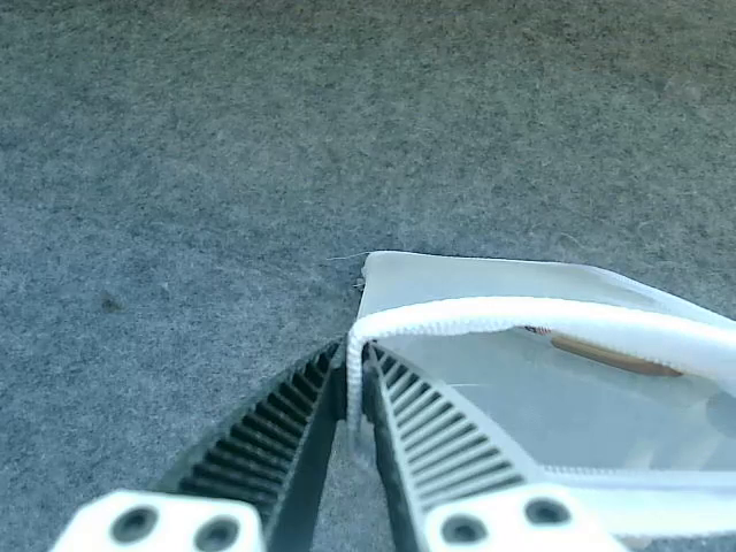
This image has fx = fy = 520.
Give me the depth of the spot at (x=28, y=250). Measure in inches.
Depth: 11.4 in.
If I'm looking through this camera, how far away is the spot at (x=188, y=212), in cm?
Looks like 29.6 cm.
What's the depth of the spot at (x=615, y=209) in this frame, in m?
I'd say 0.302 m.
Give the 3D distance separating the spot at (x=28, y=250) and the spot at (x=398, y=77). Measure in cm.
roughly 23.6 cm
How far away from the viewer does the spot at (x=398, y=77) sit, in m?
0.324 m, roughly.
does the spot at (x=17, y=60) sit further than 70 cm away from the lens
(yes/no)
no
